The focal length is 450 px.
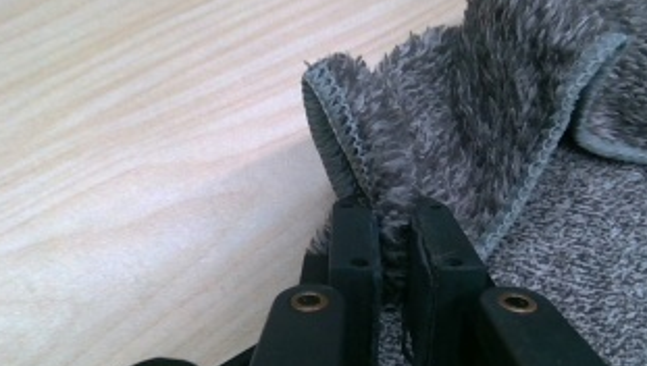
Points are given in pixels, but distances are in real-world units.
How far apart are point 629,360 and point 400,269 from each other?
6.4cm

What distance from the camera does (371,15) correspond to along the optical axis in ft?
0.62

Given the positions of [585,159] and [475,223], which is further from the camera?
[585,159]

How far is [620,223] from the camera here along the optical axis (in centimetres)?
13.4

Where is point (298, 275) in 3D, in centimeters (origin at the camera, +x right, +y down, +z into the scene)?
(-0.7, 2.8, 13.4)

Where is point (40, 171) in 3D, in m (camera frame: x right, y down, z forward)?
(-0.088, -0.003, 0.144)

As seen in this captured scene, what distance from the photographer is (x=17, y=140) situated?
0.15 meters

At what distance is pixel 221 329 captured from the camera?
0.12m

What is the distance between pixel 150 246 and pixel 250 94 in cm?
6.4

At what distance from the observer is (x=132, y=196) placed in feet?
0.47

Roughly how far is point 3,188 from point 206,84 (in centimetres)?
7.1

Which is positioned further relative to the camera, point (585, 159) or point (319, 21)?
point (319, 21)

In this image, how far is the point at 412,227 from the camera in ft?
0.31

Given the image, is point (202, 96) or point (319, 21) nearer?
point (202, 96)

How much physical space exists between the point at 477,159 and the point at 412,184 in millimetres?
28

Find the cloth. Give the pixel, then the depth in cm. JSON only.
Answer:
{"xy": [487, 117], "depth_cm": 13.4}

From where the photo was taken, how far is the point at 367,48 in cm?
17.9

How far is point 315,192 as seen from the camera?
0.484 feet
